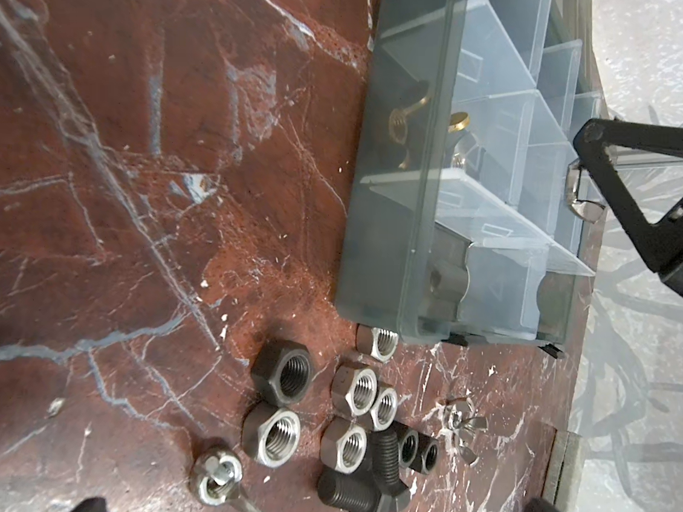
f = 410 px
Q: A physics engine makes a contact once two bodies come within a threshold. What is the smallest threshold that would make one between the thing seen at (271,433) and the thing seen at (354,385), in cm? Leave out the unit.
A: 3
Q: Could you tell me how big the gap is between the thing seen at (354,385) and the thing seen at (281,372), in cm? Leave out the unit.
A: 3
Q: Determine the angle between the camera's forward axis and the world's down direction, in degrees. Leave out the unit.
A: 50
